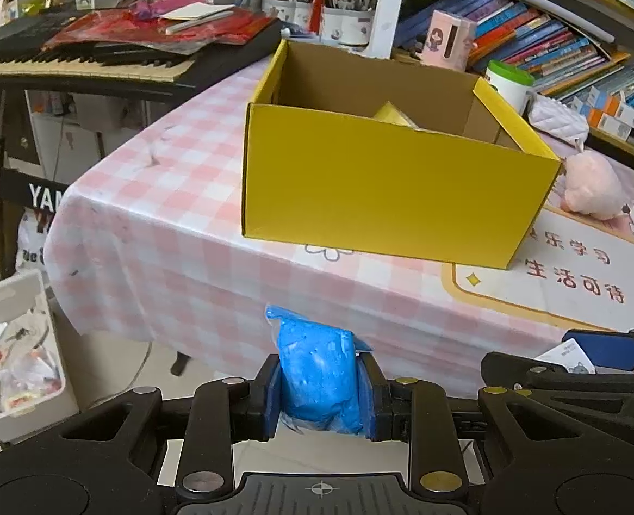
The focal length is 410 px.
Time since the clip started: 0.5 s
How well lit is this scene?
Evenly and fairly brightly lit
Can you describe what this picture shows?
A black gripper holds a blue plastic-wrapped packet in front of a table with a pink checked cloth and an open yellow box, with a piano keyboard and books behind.
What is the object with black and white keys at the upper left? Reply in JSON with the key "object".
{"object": "piano keyboard"}
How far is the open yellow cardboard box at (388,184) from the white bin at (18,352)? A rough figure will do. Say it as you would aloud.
One hundred thirteen centimetres.
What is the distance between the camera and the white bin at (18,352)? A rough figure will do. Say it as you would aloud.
Ninety centimetres.
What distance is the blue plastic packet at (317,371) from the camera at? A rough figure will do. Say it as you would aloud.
Thirteen centimetres.
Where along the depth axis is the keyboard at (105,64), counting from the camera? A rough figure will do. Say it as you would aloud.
Sixty centimetres.
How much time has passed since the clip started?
0.5 seconds have passed since the clip started.
